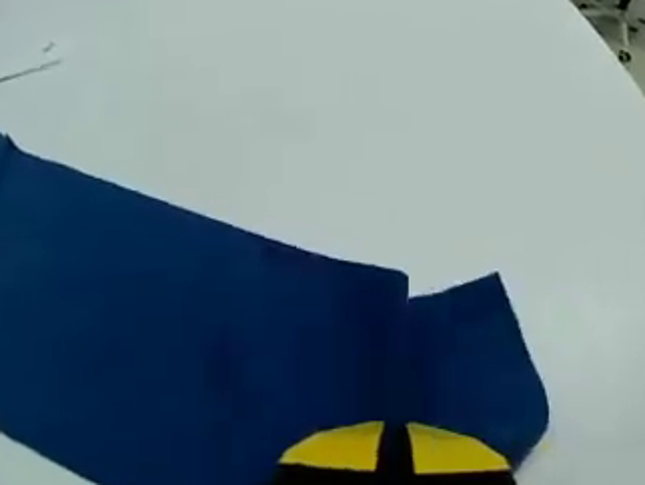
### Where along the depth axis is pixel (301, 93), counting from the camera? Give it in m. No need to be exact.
0.22

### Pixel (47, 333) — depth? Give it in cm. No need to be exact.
15

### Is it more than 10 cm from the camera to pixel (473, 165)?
Yes

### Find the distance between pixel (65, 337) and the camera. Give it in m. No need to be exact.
0.14

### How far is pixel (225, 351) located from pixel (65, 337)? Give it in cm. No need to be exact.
7

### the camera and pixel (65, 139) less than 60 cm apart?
Yes

